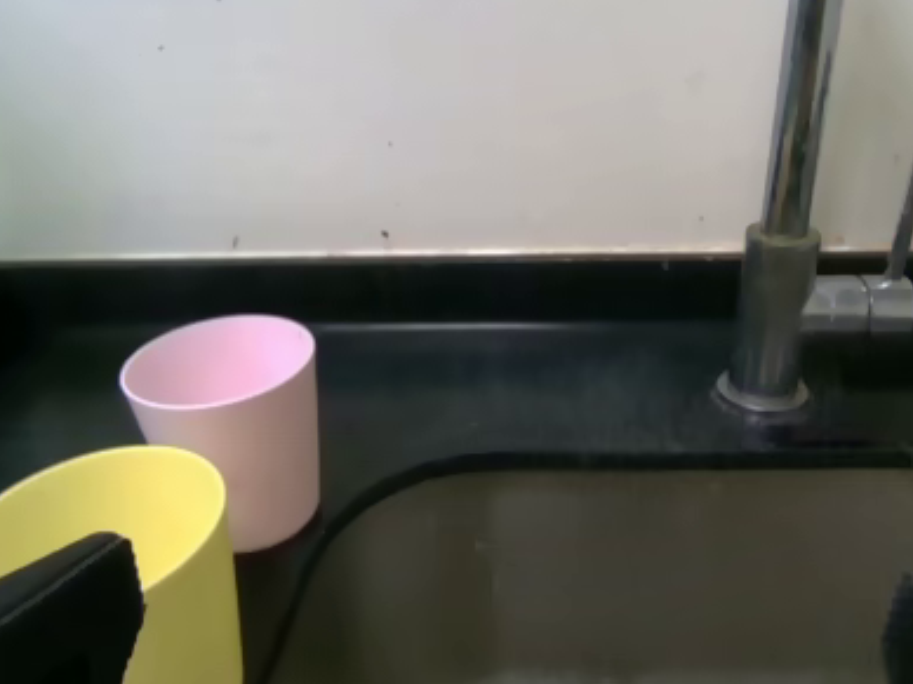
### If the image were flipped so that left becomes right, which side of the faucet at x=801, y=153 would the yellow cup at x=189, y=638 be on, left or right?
Right

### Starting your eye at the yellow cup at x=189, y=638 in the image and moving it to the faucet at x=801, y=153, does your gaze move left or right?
Right

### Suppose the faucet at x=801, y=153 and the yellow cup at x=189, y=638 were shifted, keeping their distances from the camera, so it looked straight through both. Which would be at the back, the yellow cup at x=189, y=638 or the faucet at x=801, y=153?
The faucet

